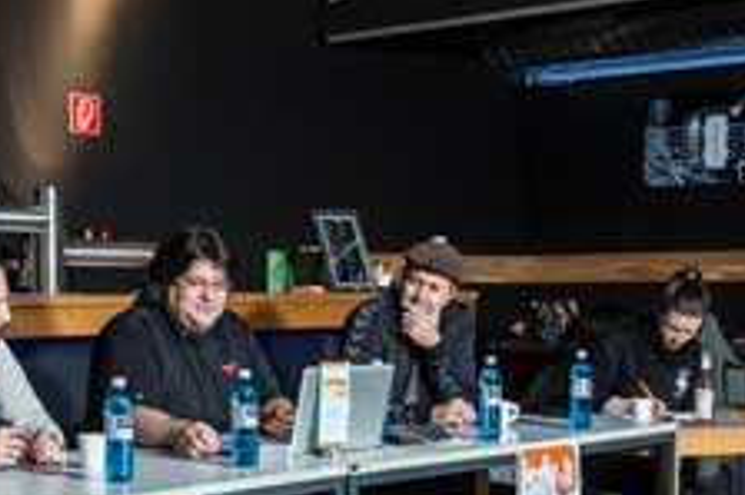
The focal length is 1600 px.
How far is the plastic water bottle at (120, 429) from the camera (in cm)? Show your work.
Edges: (119, 375), (118, 483)
Actual size ≈ 22.9 cm
Size in pixels = sqrt((119 - 118)^2 + (483 - 375)^2) = 108 px
Depth = focal length * actual size / size in pixels = 1600 * 22.9 / 108 = 339.3 cm
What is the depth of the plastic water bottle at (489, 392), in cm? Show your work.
Edges: (491, 353), (488, 441)
Actual size ≈ 23.5 cm
Size in pixels = sqrt((491 - 488)^2 + (441 - 353)^2) = 88 px
Depth = focal length * actual size / size in pixels = 1600 * 23.5 / 88 = 427.3 cm
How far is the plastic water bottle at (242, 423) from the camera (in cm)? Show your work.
Edges: (243, 366), (243, 467)
Actual size ≈ 22.8 cm
Size in pixels = 467 - 366 = 101 px
Depth = focal length * actual size / size in pixels = 1600 * 22.8 / 101 = 361.2 cm
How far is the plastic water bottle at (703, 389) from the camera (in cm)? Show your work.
Edges: (704, 349), (702, 420)
Actual size ≈ 21.7 cm
Size in pixels = sqrt((704 - 702)^2 + (420 - 349)^2) = 71 px
Depth = focal length * actual size / size in pixels = 1600 * 21.7 / 71 = 489.0 cm
